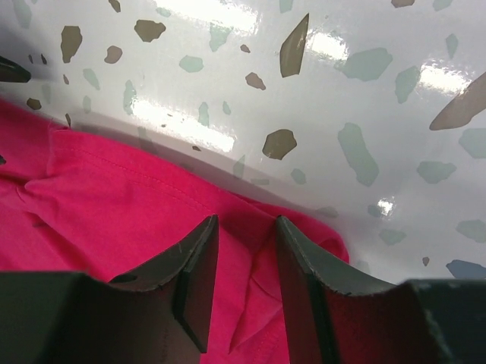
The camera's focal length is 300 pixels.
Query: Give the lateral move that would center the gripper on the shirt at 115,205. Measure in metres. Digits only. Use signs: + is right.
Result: -0.085
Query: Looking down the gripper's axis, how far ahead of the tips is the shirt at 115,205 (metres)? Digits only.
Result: 0.032
